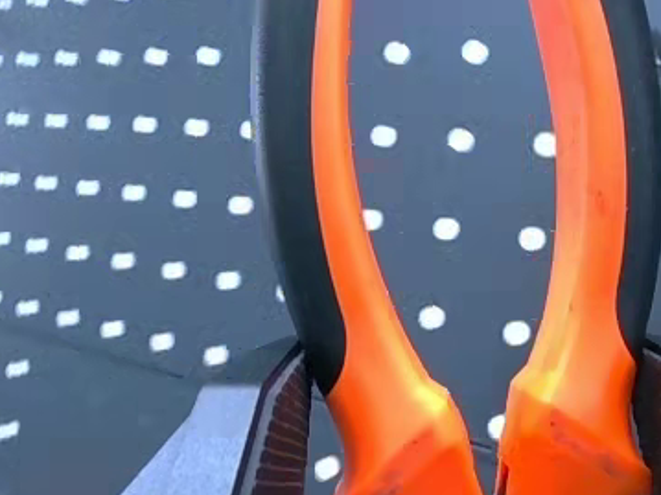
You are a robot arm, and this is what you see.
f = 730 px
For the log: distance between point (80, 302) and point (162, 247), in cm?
3.5
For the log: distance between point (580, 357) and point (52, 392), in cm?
18.8
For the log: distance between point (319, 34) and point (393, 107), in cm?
10.5
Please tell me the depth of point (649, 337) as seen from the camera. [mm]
92
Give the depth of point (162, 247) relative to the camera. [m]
0.218
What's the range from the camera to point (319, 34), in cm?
8.8
